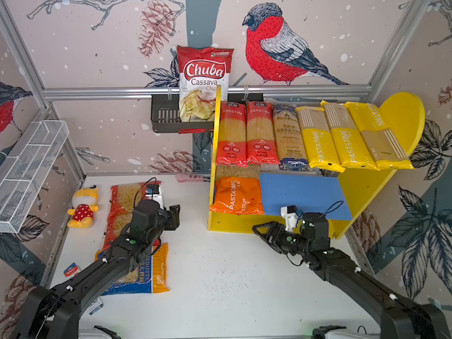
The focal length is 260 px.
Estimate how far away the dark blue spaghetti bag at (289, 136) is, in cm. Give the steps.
True size ≈ 8.5 cm
Edges: (275, 139), (303, 134)
Size in the image = sqrt((303 - 275)^2 + (139 - 134)^2) = 28 px
Depth = focal length * true size / size in the image = 260 * 8.5 / 28 = 78.9 cm
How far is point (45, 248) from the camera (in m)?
1.00
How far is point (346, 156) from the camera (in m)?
0.68
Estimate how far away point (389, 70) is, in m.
0.88
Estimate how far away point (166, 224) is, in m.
0.76
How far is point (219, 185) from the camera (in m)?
0.95
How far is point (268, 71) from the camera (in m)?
0.93
